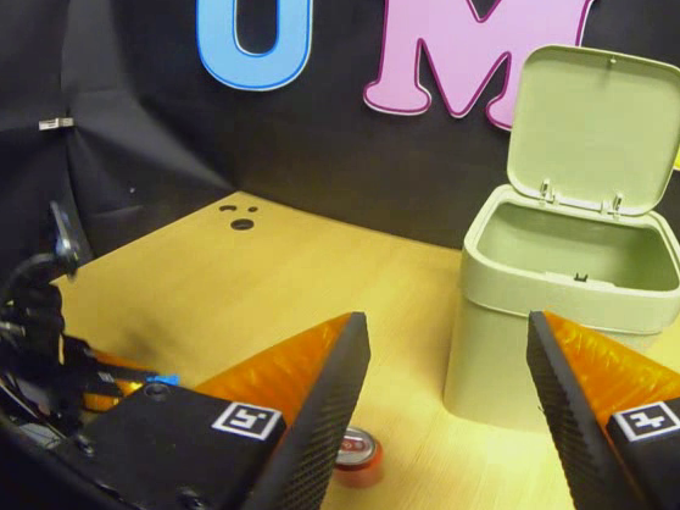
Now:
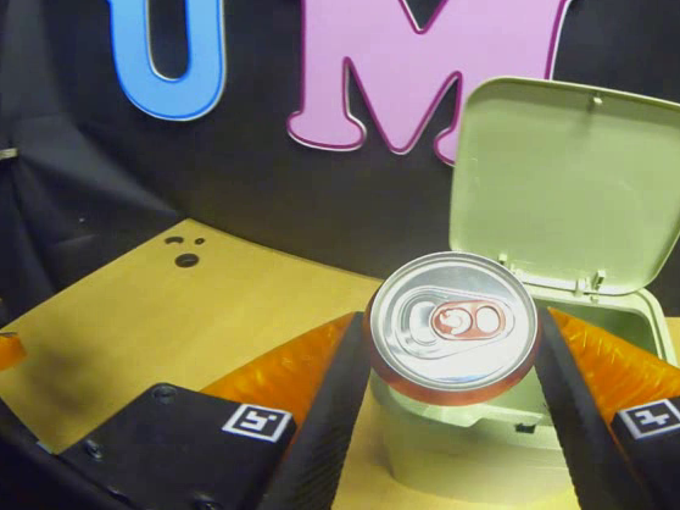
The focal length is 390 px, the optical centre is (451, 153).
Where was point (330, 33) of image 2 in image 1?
[408, 19]
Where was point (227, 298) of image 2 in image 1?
[278, 258]
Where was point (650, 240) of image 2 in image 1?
[654, 167]
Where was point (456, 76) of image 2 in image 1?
[506, 55]
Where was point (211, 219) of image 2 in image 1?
[262, 191]
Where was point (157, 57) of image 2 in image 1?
[242, 35]
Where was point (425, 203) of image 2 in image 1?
[475, 164]
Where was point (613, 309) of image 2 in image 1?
[631, 226]
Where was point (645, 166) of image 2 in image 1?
[648, 111]
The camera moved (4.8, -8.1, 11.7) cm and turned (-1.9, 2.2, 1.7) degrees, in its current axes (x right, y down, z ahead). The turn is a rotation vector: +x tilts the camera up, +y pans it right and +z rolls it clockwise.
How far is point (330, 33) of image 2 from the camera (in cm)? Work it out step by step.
In image 1: (408, 19)
Lens distortion: too large to triangulate
Estimated depth ~ 42.7 cm
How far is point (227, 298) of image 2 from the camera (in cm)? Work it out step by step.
In image 1: (278, 258)
Lens distortion: too large to triangulate
Estimated depth ~ 54.7 cm
